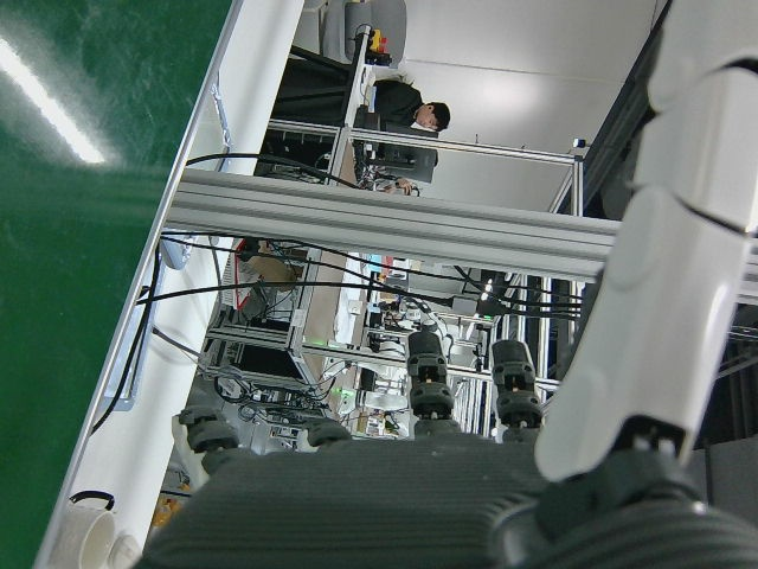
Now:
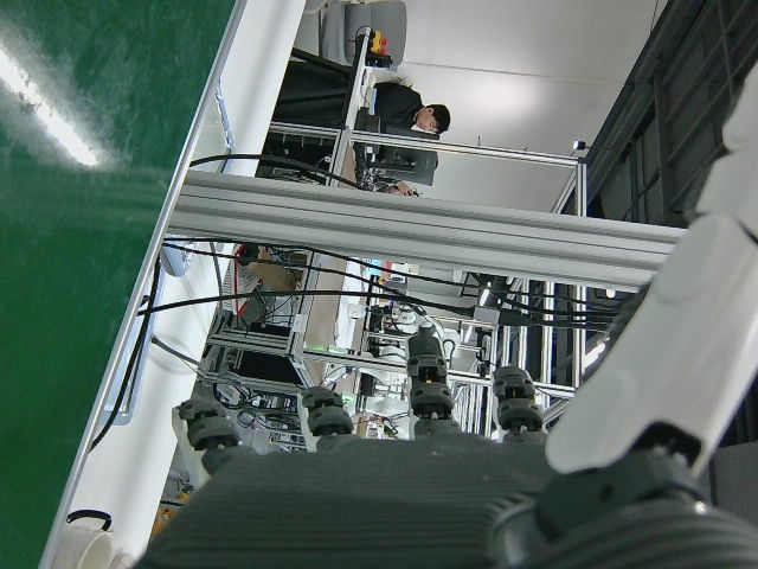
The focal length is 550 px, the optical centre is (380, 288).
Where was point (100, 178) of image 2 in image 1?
[102, 175]
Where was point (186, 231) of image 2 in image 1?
[185, 226]
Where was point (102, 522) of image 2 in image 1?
[105, 502]
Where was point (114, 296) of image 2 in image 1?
[113, 287]
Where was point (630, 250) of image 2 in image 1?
[599, 245]
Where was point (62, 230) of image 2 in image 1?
[71, 222]
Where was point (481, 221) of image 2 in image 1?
[460, 217]
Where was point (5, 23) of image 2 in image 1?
[24, 44]
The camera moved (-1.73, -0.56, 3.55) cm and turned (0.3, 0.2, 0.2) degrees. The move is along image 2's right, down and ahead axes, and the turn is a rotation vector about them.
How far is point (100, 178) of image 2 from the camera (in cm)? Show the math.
Same point in image 1: (102, 175)
Lens distortion: small
With the camera's turn undone = (102, 175) rotated by (-0.3, -0.2, -0.2) degrees = (99, 179)
Shift in x = 99 - 100 = -1 px, too small to triangulate
Estimated depth ~ 28.3 cm
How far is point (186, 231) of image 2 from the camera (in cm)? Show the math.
Same point in image 1: (185, 226)
Lens distortion: small
With the camera's turn undone = (185, 226) rotated by (-0.3, -0.2, -0.2) degrees = (183, 230)
Shift in x = 183 - 186 = -3 px, too small to triangulate
Estimated depth ~ 54.2 cm
